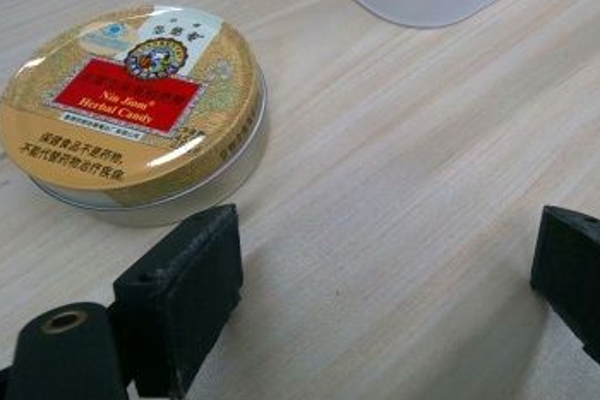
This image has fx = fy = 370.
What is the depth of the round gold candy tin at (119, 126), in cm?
9.4
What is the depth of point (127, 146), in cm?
9.5
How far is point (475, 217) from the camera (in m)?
0.113
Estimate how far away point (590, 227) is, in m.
0.077
